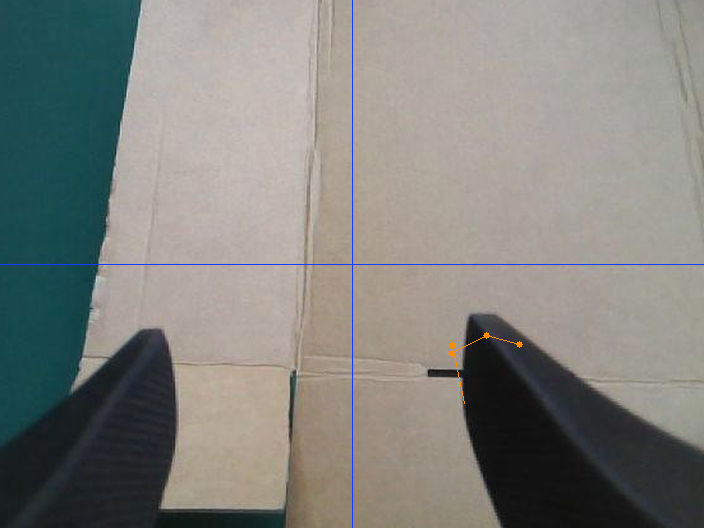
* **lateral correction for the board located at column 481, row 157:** 3.5 inches to the right
